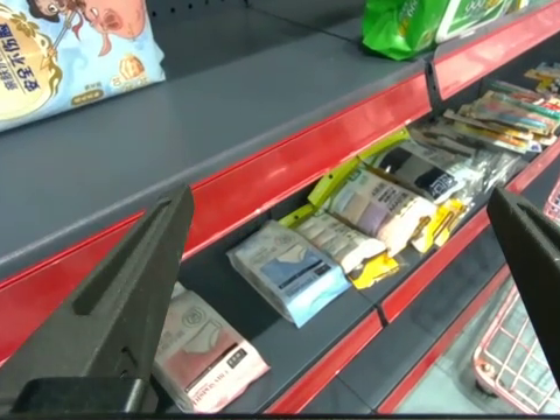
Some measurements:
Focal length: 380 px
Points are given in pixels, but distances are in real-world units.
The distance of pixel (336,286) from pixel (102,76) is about 18.9 in.
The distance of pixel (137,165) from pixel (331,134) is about 5.9 in.
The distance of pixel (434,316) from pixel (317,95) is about 37.0 in.
